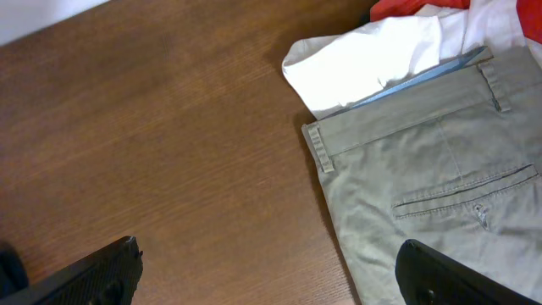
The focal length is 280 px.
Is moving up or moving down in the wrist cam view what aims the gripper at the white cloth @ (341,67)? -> up
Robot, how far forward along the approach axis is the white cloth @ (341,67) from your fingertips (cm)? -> 21
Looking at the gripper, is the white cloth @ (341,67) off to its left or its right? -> right
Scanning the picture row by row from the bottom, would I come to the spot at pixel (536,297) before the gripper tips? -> yes
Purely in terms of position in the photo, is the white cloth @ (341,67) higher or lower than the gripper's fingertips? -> higher
